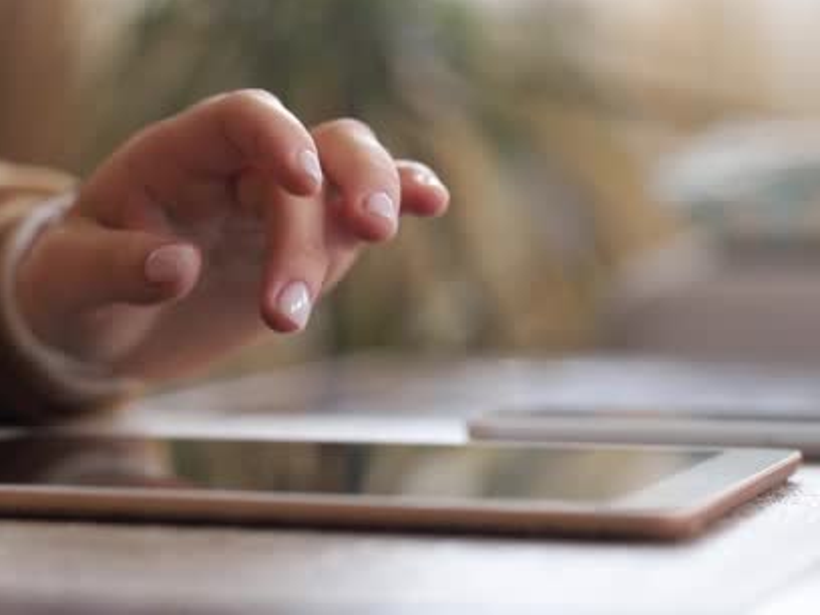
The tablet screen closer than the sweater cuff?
yes
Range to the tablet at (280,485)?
It's 61.5 centimetres away.
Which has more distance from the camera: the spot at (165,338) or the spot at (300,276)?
I think the spot at (165,338).
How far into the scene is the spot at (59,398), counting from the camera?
Estimated at 85.0 centimetres.
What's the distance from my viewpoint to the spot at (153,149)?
Roughly 76.8 centimetres from the viewpoint.
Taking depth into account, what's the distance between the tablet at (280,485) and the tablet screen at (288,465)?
My estimate is 3.8 centimetres.
